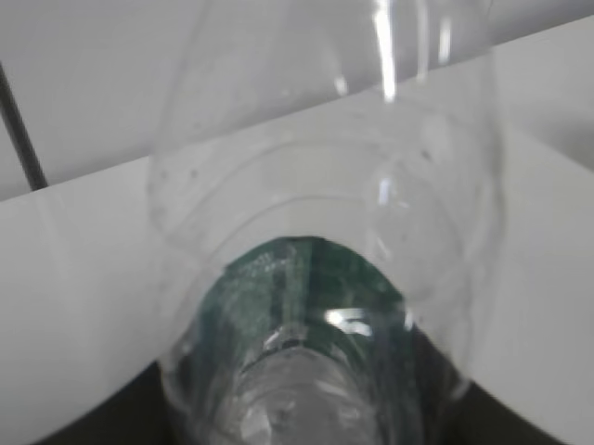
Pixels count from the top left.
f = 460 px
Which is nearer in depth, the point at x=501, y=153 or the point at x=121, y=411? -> point at x=121, y=411
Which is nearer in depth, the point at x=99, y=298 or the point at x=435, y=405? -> point at x=435, y=405
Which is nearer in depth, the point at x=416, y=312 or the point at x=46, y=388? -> point at x=46, y=388
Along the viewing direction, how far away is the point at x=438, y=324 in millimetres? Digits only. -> 203
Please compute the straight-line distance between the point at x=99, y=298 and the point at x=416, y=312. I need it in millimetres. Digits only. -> 141
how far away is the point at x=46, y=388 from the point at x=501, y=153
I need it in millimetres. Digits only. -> 291
